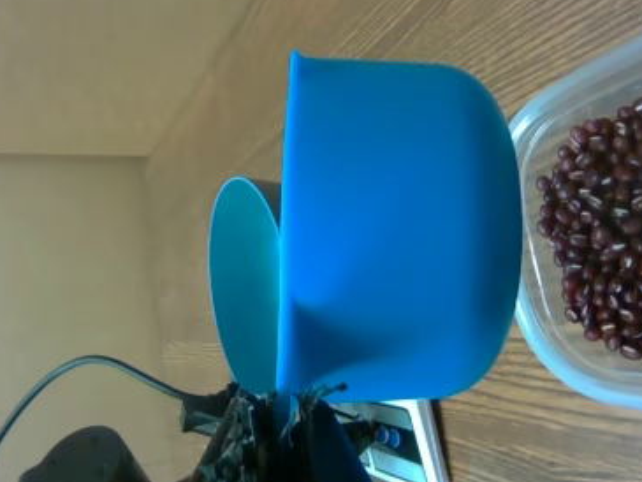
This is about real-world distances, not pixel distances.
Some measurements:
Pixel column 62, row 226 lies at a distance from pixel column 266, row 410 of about 1107 millimetres.
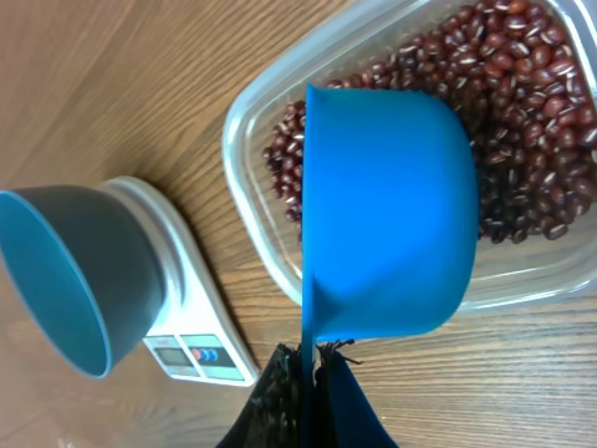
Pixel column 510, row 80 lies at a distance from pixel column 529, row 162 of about 31 millimetres.
